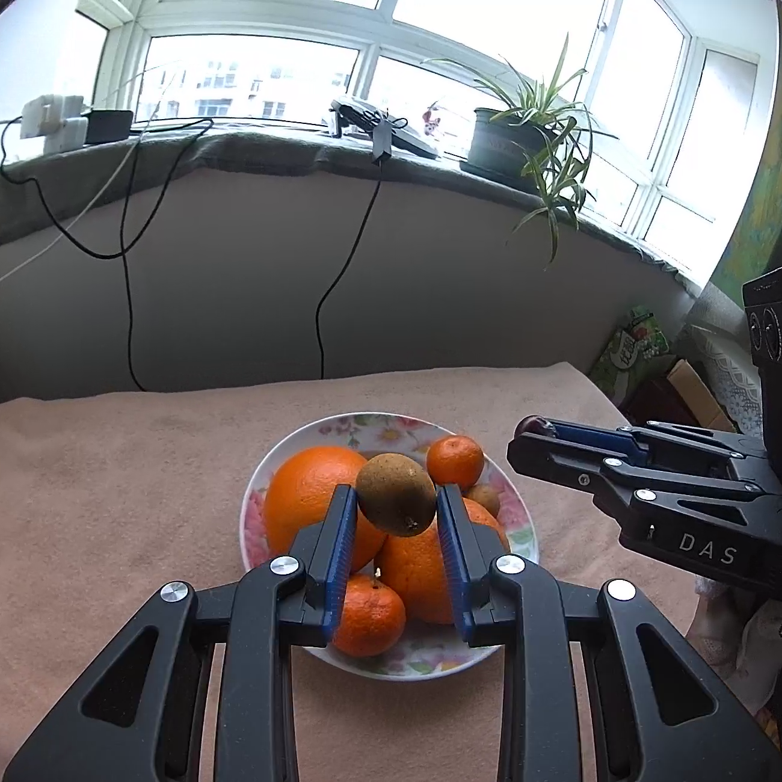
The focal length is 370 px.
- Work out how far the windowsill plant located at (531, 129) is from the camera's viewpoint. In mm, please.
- That's 365 millimeters.
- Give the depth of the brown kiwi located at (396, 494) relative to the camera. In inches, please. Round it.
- Looks like 4 inches.
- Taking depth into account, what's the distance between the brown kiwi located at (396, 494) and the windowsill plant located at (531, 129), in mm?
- I'd say 490 millimeters.
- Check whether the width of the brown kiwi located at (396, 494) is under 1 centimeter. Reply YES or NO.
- NO.
